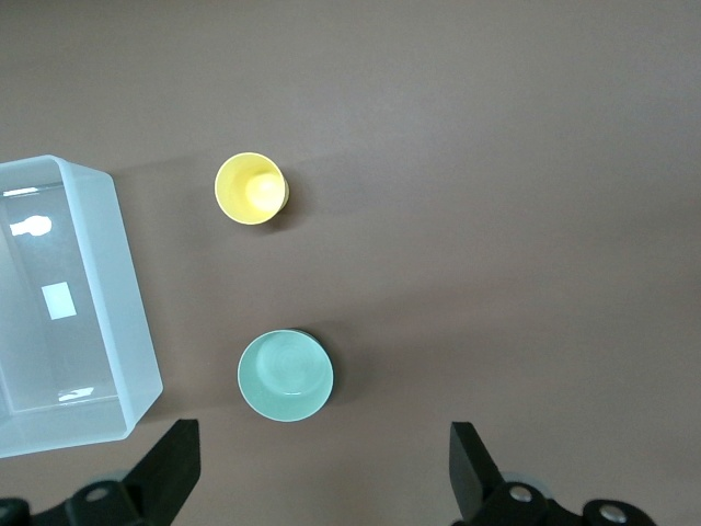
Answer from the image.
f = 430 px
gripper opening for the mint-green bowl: 12 centimeters
